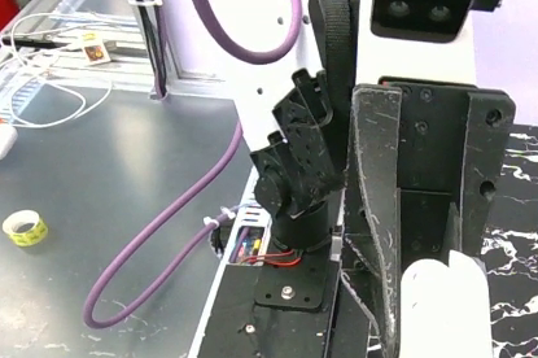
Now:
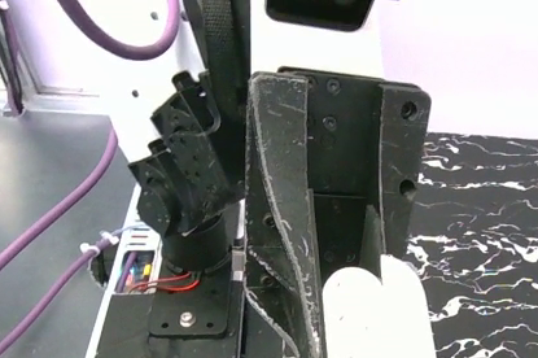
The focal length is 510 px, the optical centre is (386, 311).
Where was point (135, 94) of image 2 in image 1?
[260, 91]
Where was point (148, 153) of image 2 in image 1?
[267, 144]
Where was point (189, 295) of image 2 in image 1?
[291, 270]
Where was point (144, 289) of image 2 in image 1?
[253, 262]
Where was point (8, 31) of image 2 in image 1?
[160, 24]
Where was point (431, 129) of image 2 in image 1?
[533, 124]
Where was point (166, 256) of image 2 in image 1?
[274, 233]
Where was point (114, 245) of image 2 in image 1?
[231, 220]
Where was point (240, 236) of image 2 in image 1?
[339, 224]
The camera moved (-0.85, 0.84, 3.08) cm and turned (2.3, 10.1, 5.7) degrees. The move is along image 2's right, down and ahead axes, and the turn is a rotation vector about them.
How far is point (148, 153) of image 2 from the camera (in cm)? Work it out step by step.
Same point in image 1: (267, 144)
Lens distortion: small
With the camera's turn undone = (267, 144) rotated by (-2.3, -10.1, -5.7) degrees = (153, 175)
Shift in y = 175 - 153 = 22 px
Pixels from centre = 175 - 311 = -136 px
Depth = (focal length * move down - pixels from centre * move ahead) / shift = (510 * 0.84 - (-136) * 3.08) / 22 = (428.4 - (-418.88)) / 22 = 847.28 / 22 = 38.5 cm
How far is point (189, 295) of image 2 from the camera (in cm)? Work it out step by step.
Same point in image 1: (291, 270)
Lens distortion: small
With the camera's turn undone = (291, 270) rotated by (-2.3, -10.1, -5.7) degrees = (191, 304)
Shift in y = 304 - 295 = 9 px, too small to triangulate
Depth by eye ~ 49.0 cm
